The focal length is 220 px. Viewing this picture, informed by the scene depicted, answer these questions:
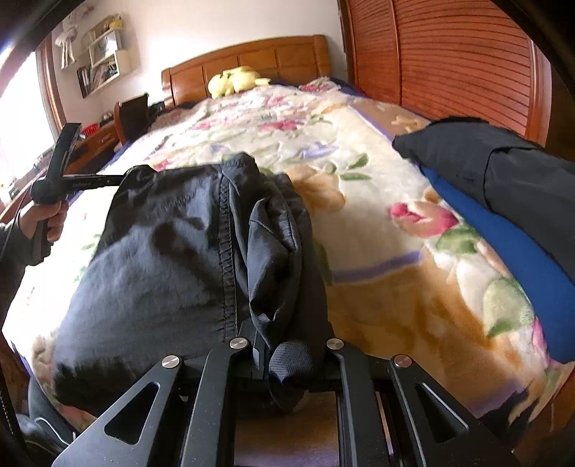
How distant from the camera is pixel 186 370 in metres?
0.068

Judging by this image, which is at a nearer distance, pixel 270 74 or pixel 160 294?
pixel 160 294

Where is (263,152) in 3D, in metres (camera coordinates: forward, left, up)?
(0.444, 0.052, 0.186)

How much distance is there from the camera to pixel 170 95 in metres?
1.414

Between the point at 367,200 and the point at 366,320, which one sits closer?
the point at 366,320

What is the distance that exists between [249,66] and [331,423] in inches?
76.50

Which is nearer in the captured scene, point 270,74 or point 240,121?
point 240,121

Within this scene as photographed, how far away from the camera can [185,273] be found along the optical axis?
14.6 cm

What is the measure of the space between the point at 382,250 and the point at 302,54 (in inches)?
71.74

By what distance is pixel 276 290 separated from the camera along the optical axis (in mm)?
94

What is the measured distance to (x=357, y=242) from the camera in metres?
0.220

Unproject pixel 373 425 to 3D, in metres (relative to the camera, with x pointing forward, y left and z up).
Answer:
(0.041, -0.022, -0.047)

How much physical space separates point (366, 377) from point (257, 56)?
1.946 meters

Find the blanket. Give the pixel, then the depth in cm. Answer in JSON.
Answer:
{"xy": [377, 252], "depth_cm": 20.6}

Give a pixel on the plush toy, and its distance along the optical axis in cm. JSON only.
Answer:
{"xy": [234, 81], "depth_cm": 123.0}

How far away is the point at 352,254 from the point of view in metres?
0.209

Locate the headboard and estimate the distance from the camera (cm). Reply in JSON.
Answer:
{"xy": [252, 58], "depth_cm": 130.5}

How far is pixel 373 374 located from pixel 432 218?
203 millimetres

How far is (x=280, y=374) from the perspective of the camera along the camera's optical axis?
0.070 metres

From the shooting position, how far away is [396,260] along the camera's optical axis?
0.194 m
